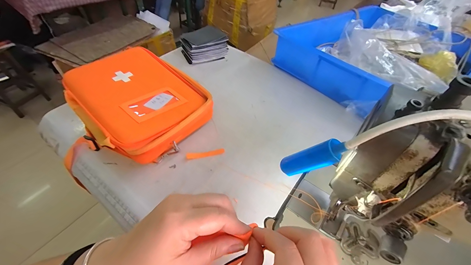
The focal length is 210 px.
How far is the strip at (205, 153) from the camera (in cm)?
39.8
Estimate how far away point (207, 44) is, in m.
0.588
